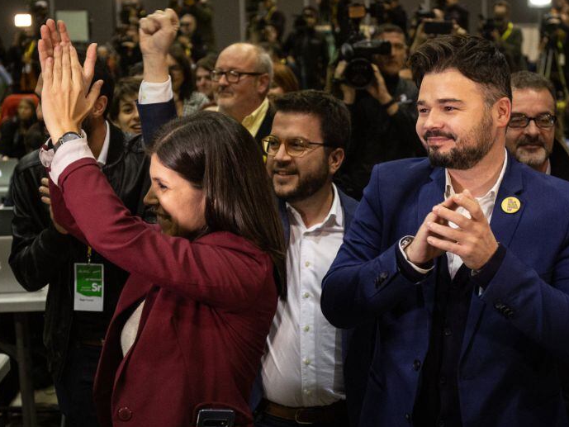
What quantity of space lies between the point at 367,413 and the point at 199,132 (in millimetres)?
698

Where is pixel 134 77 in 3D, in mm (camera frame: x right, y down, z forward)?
(-744, -675, 4845)

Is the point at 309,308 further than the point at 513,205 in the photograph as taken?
Yes

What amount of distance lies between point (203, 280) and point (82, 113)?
0.44 metres

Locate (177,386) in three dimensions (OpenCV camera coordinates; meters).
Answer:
(-0.21, 0.35, 1.93)

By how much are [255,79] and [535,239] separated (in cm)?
231

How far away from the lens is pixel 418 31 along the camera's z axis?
21.4 feet

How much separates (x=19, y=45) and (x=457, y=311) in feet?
41.3

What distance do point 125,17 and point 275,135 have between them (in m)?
12.3

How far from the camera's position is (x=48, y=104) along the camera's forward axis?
199 centimetres

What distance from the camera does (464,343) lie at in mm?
1903

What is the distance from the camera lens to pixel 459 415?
76.9 inches

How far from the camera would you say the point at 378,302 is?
1.90 m

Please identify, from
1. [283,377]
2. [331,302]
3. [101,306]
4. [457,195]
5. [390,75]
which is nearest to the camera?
[457,195]

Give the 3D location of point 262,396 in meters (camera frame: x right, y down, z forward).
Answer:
(-0.06, 0.47, 2.49)

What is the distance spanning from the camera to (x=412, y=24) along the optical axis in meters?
11.8

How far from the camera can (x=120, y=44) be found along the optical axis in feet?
34.7

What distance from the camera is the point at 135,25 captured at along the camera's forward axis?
12617 mm

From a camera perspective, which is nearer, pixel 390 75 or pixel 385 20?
pixel 390 75

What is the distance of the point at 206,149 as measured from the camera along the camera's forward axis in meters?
2.00

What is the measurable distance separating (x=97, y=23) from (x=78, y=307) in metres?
15.0

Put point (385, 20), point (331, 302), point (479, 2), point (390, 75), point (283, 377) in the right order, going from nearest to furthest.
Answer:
1. point (331, 302)
2. point (283, 377)
3. point (390, 75)
4. point (385, 20)
5. point (479, 2)

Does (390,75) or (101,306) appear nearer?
(101,306)
